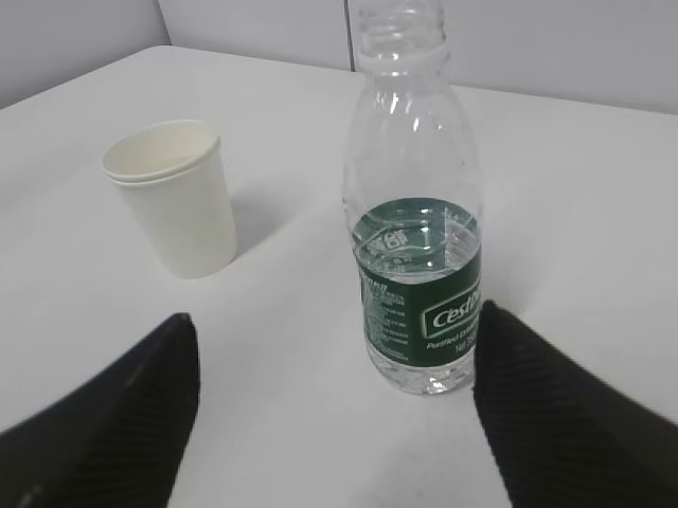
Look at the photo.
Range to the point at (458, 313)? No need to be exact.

22 cm.

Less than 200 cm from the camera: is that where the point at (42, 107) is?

Yes.

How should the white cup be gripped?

Gently, so it isn't crushed

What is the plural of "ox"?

Oxen

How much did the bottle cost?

I can't tell its price from the photo.

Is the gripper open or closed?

The gripper is open.

